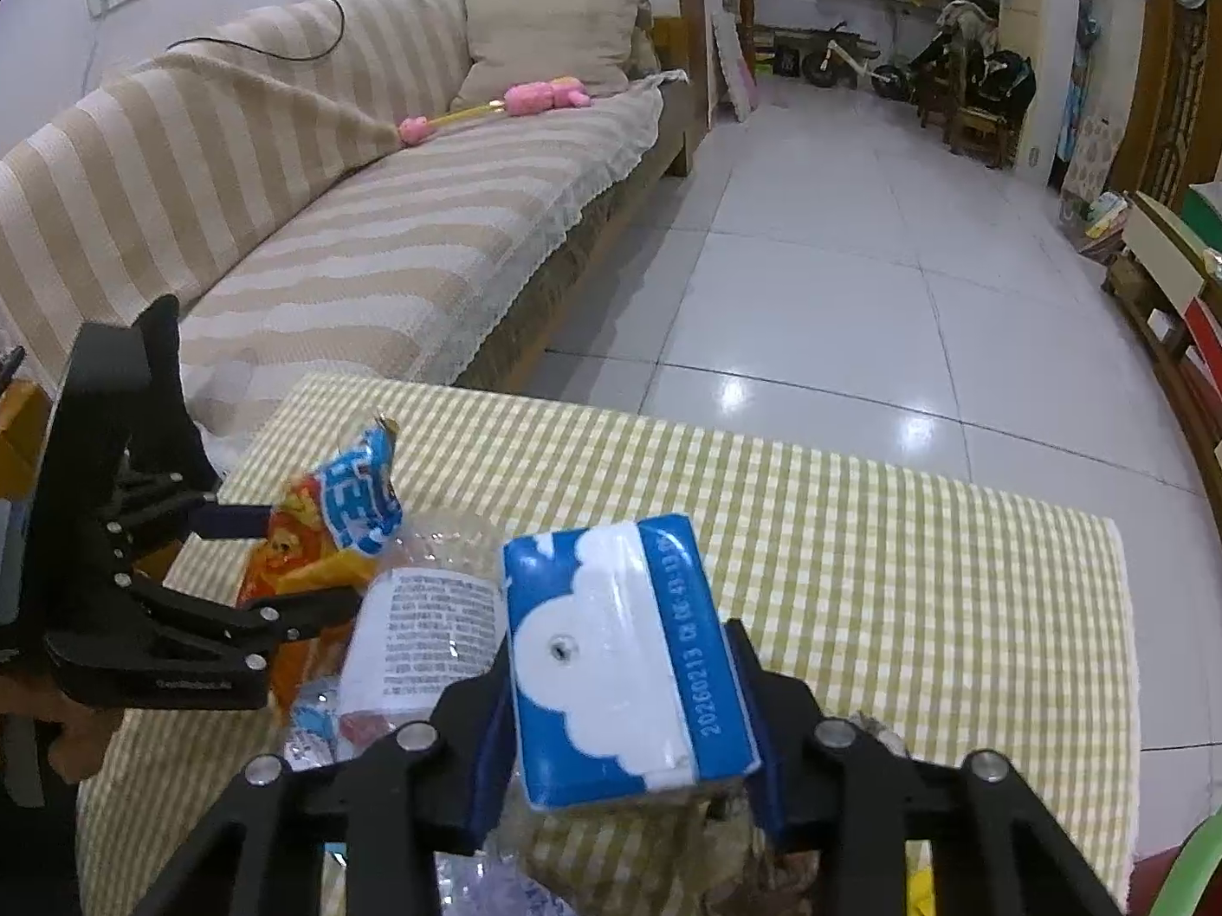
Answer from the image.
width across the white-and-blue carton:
36 mm
